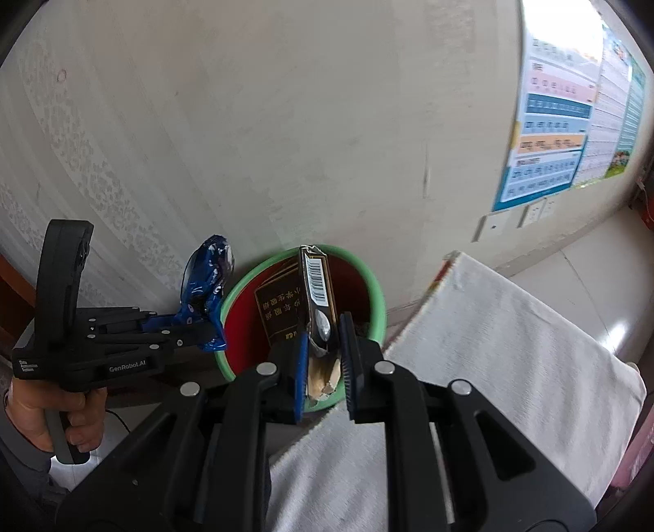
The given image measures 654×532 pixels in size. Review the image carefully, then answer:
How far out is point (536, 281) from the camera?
0.719 m

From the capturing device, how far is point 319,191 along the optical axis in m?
0.356

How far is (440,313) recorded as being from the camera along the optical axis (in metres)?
0.314

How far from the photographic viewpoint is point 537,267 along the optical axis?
0.751 meters

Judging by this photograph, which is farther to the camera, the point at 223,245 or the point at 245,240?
the point at 245,240

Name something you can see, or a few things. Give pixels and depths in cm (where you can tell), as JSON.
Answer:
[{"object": "poster", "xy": [560, 123]}, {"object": "wrapper", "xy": [207, 282], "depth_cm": 21.3}, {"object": "dark flat box", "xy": [296, 301]}]

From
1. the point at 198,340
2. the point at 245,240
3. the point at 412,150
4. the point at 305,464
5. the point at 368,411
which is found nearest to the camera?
the point at 368,411

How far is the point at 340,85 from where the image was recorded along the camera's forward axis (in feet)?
0.795

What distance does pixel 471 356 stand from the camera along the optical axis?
0.268m

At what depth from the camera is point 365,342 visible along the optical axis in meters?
0.096

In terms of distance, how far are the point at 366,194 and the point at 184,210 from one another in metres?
0.274

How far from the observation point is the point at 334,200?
0.373 meters

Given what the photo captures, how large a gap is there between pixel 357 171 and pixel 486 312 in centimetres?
27.4

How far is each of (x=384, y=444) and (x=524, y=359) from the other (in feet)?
0.717

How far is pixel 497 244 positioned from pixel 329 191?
530mm

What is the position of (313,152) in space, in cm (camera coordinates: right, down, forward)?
(-1.5, -13.4, 30.5)

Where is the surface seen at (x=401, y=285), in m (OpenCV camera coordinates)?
(0.192, 0.074, 0.613)

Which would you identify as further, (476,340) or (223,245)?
(476,340)
